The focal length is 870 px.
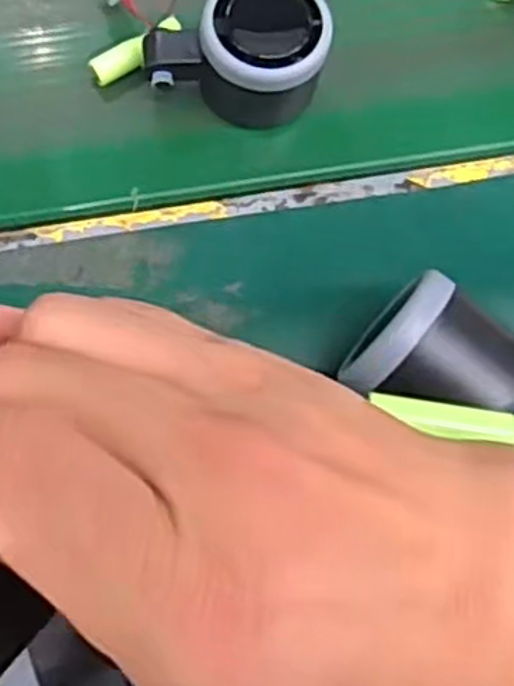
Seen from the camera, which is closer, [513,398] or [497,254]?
[513,398]

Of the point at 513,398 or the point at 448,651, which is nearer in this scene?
the point at 448,651

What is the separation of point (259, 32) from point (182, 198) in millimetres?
84

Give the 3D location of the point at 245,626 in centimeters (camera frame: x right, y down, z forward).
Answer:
(-0.2, 4.2, 14.4)

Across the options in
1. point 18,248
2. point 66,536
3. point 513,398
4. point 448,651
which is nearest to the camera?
point 66,536

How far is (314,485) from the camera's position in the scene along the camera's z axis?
15.8 cm

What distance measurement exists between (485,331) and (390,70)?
0.168 meters

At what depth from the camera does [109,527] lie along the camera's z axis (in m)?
0.134

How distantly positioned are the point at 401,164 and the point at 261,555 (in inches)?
11.71

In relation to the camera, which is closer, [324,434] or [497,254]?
[324,434]

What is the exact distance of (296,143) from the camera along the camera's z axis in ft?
1.360

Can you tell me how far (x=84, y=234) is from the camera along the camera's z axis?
38.3 cm

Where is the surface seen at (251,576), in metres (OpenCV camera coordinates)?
(-0.001, 0.035, 0.145)

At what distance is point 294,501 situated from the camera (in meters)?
0.153

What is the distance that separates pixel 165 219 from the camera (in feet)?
1.280

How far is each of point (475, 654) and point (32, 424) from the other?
0.302ft

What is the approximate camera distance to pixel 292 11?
0.368 m

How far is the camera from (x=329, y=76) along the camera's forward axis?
42.0 centimetres

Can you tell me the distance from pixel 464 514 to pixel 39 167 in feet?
0.943

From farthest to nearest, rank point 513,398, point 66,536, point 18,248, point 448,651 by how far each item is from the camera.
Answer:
point 18,248 → point 513,398 → point 448,651 → point 66,536

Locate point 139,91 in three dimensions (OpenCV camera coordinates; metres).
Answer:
(-0.057, -0.122, 0.406)

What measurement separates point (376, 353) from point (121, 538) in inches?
7.90

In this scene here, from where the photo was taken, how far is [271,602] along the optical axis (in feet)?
0.485
